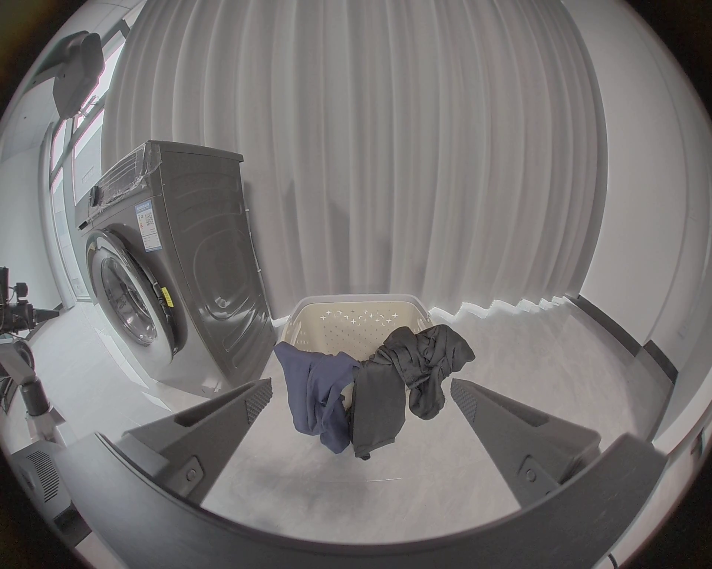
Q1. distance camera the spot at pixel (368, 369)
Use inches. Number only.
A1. 15.4

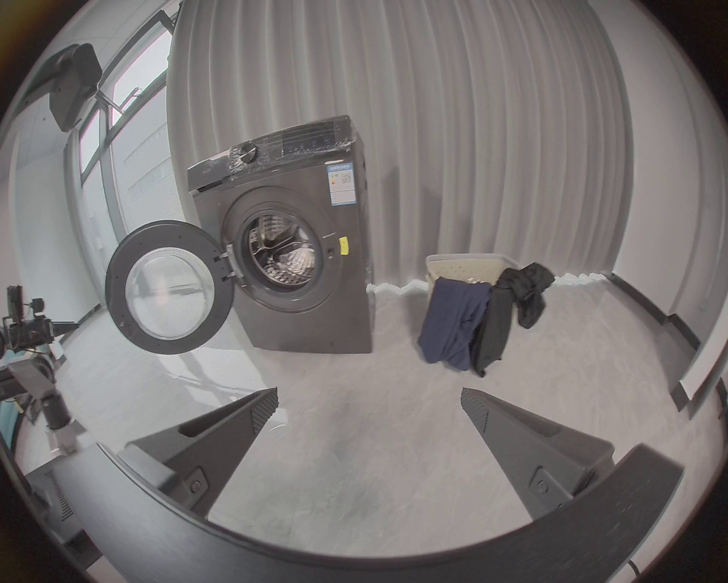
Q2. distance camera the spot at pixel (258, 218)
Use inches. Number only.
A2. 24.0

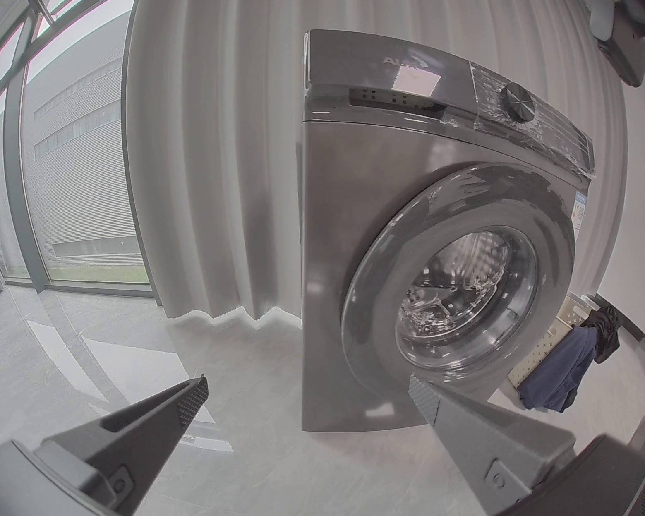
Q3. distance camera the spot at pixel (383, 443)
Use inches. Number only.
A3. 19.0

